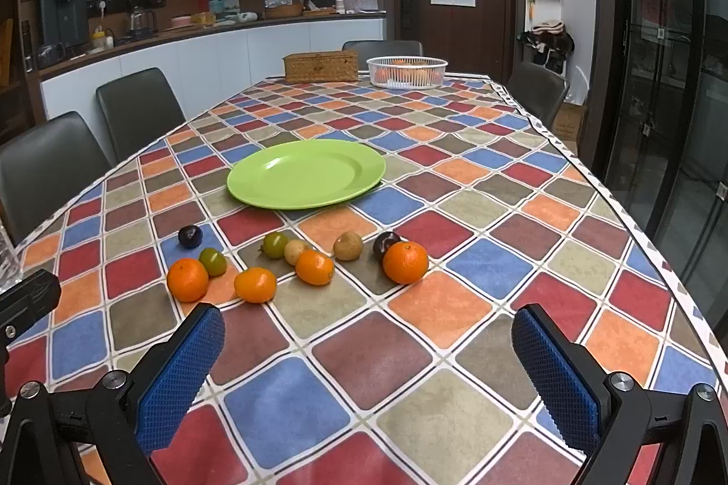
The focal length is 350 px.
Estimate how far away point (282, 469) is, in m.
0.158
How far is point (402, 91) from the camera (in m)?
0.997
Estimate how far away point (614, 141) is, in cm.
167.4
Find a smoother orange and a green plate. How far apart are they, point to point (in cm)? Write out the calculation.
Smoother orange: pixel (406, 262), depth ≈ 29.0 cm
Green plate: pixel (304, 174), depth ≈ 49.1 cm
Difference in the image plane ≈ 15.0 cm
Depth difference = 49.1 - 29.0 = 20.1 cm
Total distance = sqrt(difference in the image plane^2 + depth difference^2) = sqrt(15.0^2 + 20.1^2) = 25.1 cm
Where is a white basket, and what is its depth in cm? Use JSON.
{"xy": [396, 71], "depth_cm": 97.2}
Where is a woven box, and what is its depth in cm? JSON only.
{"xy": [301, 66], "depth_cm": 112.4}
